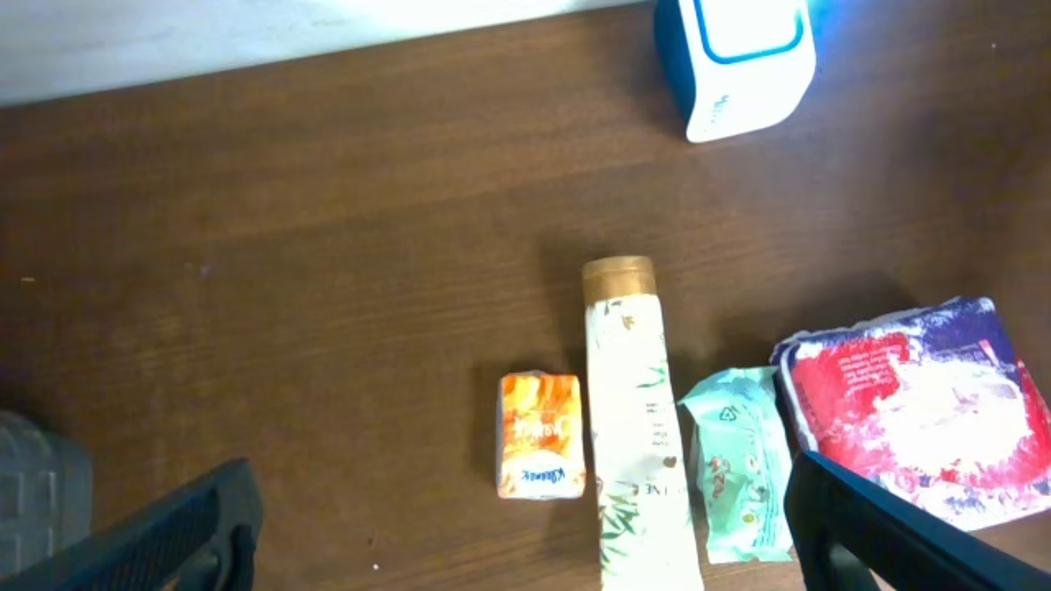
In a horizontally flipped copy of this photo, is the small orange packet at (542, 470) to the left or right of the teal packet at (739, 462)? right
If the robot turns its camera a little to the left, does the teal packet at (739, 462) move toward the middle of the view? no
